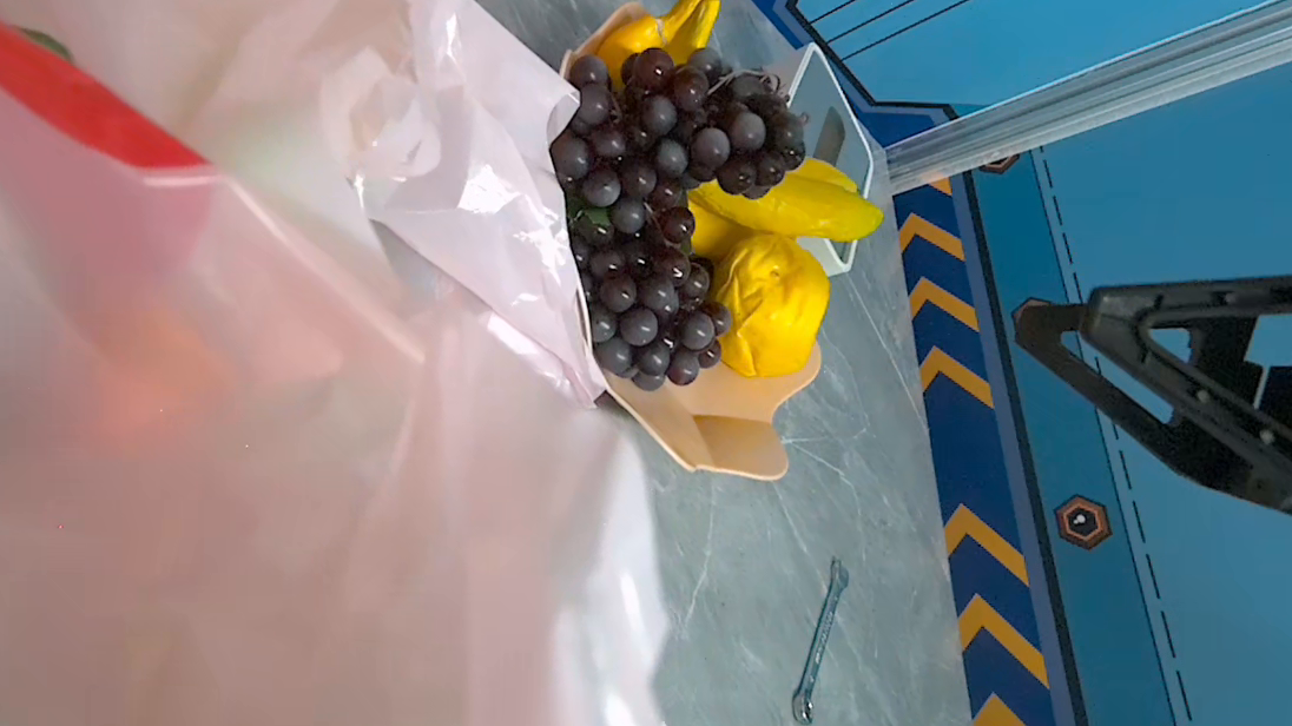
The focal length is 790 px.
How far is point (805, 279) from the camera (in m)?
0.455
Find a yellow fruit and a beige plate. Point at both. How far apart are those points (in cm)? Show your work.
Yellow fruit: at (776, 290), depth ≈ 45.1 cm
Beige plate: at (712, 418), depth ≈ 46.0 cm
Gap across the image ≈ 7.8 cm
Depth gap = 46.0 − 45.1 = 0.9 cm
Straight-line distance = √(gap across the image² + depth gap²) = √(7.8² + 0.9²) = 7.9 cm
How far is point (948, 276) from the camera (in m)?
0.940
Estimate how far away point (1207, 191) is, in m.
0.786
